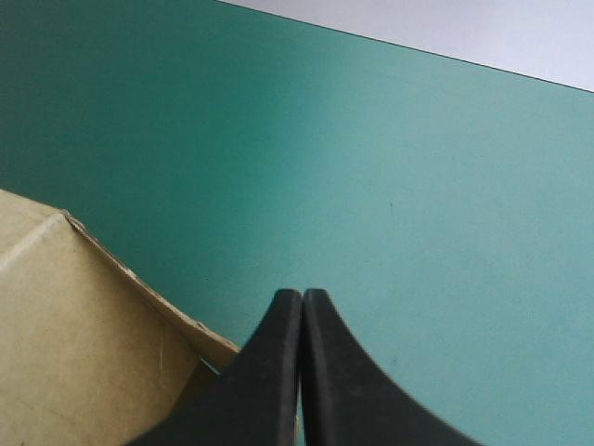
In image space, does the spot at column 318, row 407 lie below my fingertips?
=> Yes.
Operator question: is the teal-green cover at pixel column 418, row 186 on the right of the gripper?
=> yes
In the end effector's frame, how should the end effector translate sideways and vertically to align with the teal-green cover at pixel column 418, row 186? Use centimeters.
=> 12.3 centimeters right, then 7.9 centimeters down.
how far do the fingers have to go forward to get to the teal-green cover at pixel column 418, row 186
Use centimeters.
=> 34.3 centimeters.
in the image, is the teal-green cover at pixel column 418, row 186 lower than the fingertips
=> No.
